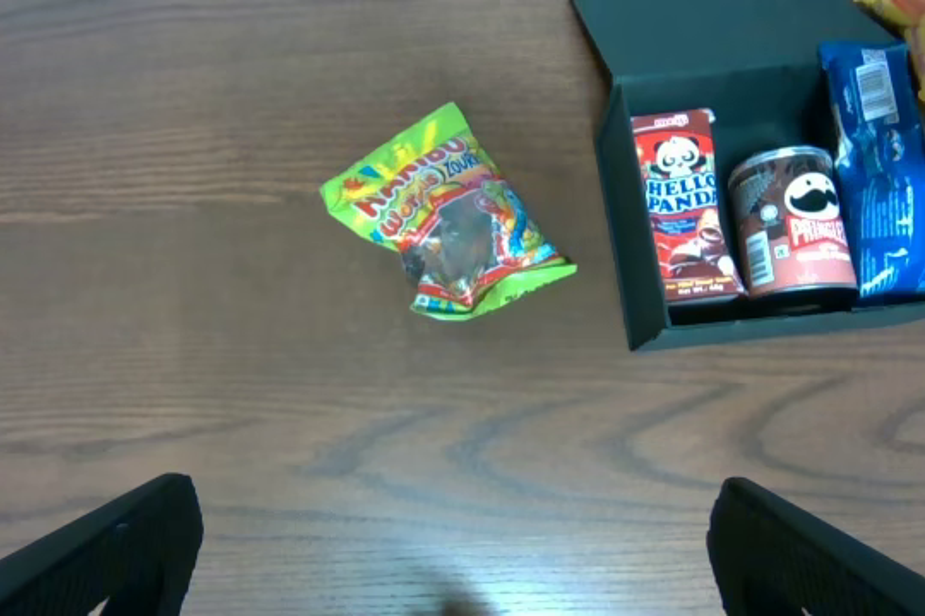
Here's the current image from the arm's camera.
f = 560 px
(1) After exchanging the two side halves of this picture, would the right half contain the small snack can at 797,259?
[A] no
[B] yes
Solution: A
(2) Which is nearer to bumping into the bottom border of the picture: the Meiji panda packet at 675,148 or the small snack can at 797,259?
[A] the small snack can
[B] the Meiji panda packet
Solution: A
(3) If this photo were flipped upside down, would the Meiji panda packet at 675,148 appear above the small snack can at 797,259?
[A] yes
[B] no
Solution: B
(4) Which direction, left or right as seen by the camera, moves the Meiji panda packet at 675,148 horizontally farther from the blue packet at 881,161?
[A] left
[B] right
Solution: A
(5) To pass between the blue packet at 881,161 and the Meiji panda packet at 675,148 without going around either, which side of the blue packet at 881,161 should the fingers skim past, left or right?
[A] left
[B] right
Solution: A
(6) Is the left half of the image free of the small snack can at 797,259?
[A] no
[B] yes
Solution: B
